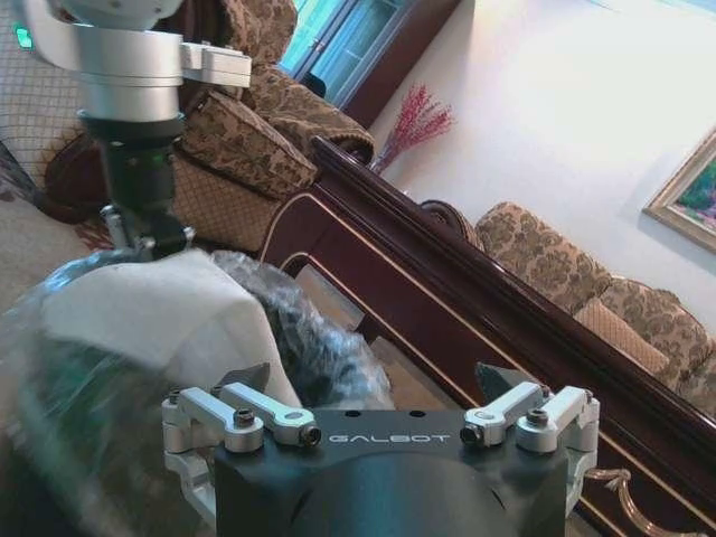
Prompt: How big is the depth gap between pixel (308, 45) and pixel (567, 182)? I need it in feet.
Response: roughly 1.6 feet

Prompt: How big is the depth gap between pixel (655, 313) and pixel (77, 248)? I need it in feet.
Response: roughly 4.0 feet

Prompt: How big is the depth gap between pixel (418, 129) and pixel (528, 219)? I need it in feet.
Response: roughly 1.7 feet

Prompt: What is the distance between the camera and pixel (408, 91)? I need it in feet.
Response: roughly 10.5 feet

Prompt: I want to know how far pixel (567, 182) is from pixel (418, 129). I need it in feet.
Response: roughly 3.3 feet

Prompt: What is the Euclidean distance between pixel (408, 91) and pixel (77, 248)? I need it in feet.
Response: roughly 9.0 feet

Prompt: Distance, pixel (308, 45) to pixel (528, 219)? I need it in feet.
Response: roughly 6.6 feet

